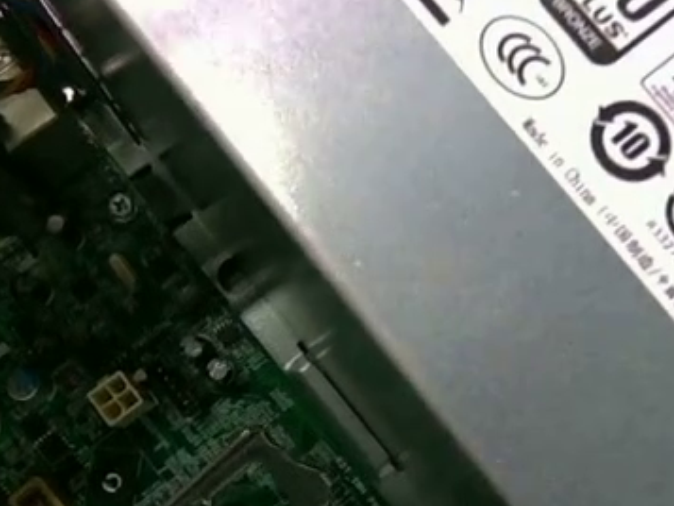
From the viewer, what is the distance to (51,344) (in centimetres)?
19.7

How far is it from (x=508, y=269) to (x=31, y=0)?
0.113 m

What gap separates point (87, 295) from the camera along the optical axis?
20.0 centimetres

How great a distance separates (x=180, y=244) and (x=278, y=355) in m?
0.039

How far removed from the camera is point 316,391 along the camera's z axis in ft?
0.646

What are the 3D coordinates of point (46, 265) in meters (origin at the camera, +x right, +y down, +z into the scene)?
(-0.074, 0.004, 0.202)

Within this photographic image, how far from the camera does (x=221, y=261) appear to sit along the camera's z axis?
0.207 m

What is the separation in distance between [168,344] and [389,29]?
14.9 cm

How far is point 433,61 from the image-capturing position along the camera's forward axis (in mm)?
61

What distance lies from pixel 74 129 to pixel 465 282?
158 millimetres

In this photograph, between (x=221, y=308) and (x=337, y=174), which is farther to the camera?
(x=221, y=308)

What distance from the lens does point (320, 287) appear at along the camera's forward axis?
6.4 cm

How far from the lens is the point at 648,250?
5.8cm

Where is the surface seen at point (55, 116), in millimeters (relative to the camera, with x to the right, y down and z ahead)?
(-64, -31, 183)

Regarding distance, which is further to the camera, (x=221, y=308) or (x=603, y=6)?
(x=221, y=308)

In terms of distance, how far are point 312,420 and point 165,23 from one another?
0.475ft

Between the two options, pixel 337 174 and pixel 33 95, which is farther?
pixel 33 95

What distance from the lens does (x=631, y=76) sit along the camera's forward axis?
61 mm

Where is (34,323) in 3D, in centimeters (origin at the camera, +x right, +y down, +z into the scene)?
(-7.6, 1.8, 19.8)

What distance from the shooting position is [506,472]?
5.4 cm

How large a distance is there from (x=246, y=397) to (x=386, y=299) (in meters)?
0.143
